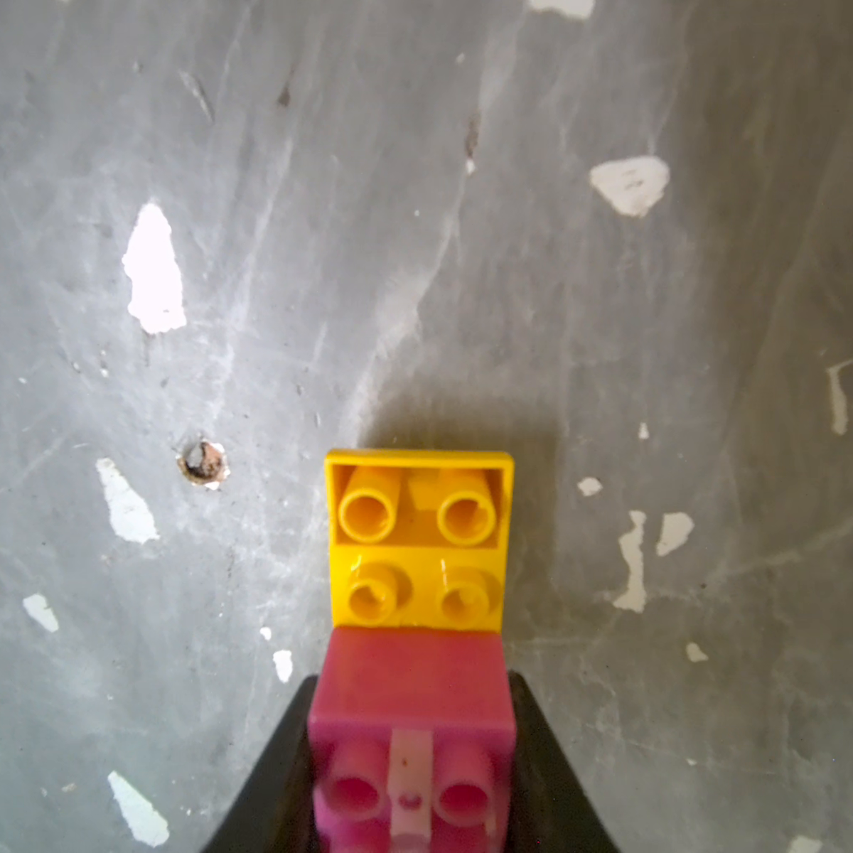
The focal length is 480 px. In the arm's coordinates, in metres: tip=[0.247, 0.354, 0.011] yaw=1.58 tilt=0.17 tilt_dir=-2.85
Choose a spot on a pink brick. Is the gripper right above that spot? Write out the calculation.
Pink brick: pixel (411, 738)
Spot straight below the gripper: (407, 703)
Error right in the image ≈ 0.001 m
Error up in the image ≈ 0.014 m (measured in the arm's xy plane; from this camera angle, the point appears below the landing spot)
Image right, in the arm's axes = (cos(yaw), sin(yaw)) = (cos(1.58), sin(1.58)) = (-0.009, 1.000)
Image up, in the arm's axes = (-sin(yaw), cos(yaw)) = (-1.000, -0.009)
Move = error right × image right + error up × image up = 0.001 × (-0.009, 1.000) + 0.014 × (-1.000, -0.009) = (-0.014, 0.001) m
New position = tip + move = (0.247, 0.354) + (-0.014, 0.001) = (0.233, 0.355) m
Distance to move = √((-0.014)² + 0.001²) = 0.014 m
Lined up (within 0.02 m)? 0.014 < 0.02, so yes
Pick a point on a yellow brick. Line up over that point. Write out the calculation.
Yellow brick: pixel (419, 546)
Spot straight below the gripper: (407, 703)
Error right in the image ≈ 0.001 m
Error up in the image ≈ 0.034 m
Image right, in the arm's axes = (cos(yaw), sin(yaw)) = (cos(1.58), sin(1.58)) = (-0.009, 1.000)
Image up, in the arm's axes = (-sin(yaw), cos(yaw)) = (-1.000, -0.009)
Move = error right × image right + error up × image up = 0.001 × (-0.009, 1.000) + 0.034 × (-1.000, -0.009) = (-0.034, 0.001) m
New position = tip + move = (0.247, 0.354) + (-0.034, 0.001) = (0.213, 0.355) m
Distance to move = √((-0.034)² + 0.001²) = 0.034 m
Already lined up (within 0.02 m)? 0.034 ≥ 0.02, so no
